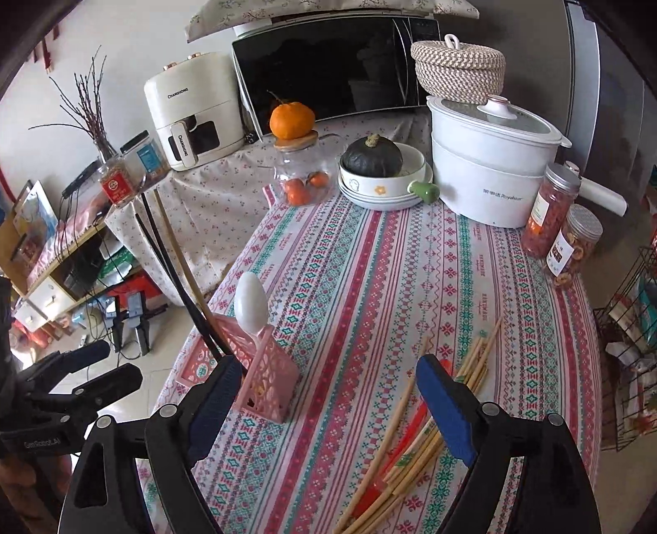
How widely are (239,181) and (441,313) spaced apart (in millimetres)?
553

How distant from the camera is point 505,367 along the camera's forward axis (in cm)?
21.9

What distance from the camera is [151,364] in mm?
666

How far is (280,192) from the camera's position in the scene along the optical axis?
1.633 feet

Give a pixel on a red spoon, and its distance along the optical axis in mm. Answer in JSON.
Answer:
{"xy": [407, 437], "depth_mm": 197}

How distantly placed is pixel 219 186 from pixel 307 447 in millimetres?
602

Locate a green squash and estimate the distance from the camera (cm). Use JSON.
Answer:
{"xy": [382, 173], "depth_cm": 38.2}

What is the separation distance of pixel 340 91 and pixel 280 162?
22.0 centimetres

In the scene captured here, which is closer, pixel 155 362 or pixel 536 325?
pixel 536 325

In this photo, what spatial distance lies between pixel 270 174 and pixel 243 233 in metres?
0.196

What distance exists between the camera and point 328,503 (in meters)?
0.164

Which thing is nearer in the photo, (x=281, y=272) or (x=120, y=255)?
(x=281, y=272)

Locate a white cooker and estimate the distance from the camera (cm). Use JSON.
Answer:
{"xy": [490, 164], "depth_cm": 27.7}

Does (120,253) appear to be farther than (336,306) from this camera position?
Yes

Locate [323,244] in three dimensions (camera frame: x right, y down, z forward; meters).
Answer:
(-0.007, -0.035, 0.398)

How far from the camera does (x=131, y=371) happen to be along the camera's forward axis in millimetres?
114

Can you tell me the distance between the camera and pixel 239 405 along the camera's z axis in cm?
15.7

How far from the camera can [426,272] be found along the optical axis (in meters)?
0.329

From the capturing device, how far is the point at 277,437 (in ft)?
0.724

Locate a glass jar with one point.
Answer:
(306, 173)

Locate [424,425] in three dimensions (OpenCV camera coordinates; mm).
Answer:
(95, 153, 202)
